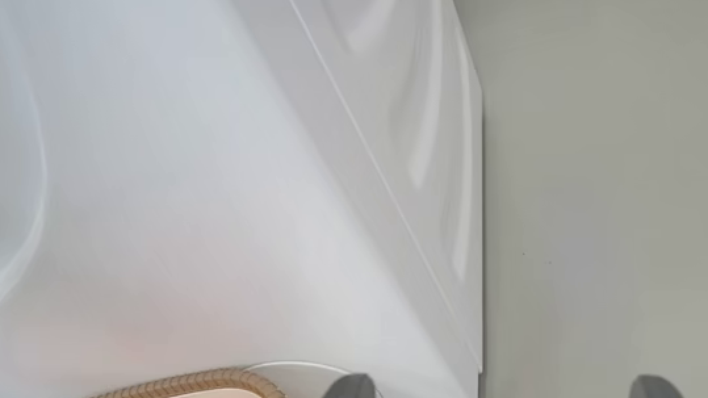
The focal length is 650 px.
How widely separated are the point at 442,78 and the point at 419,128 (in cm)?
11.1

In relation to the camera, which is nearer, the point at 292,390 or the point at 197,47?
the point at 197,47

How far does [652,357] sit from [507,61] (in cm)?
43.0

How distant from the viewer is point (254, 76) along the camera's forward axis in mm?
264

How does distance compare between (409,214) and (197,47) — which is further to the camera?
(409,214)

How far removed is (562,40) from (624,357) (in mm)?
430

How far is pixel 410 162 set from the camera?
0.41 meters

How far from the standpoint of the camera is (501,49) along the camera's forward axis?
30.72 inches

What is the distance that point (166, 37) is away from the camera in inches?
10.08

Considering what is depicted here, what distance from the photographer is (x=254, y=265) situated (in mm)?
341

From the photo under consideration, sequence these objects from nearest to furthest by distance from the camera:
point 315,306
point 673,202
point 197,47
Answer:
point 197,47 → point 315,306 → point 673,202

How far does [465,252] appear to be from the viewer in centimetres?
50.9

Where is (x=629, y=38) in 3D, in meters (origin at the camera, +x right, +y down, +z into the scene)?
(0.301, -0.177, 0.695)

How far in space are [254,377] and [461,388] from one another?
13.5 centimetres

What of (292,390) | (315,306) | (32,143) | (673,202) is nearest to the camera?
(32,143)

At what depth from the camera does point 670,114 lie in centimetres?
59.3

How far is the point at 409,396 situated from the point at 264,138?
0.735ft

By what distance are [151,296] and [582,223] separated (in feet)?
1.17

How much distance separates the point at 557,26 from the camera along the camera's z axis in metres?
0.77

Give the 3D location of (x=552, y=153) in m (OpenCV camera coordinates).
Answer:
(0.194, -0.046, 0.625)

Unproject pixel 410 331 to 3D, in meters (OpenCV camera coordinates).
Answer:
(0.032, 0.078, 0.371)

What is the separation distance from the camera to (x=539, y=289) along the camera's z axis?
1.699ft

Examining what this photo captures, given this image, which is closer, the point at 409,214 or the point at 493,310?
the point at 409,214
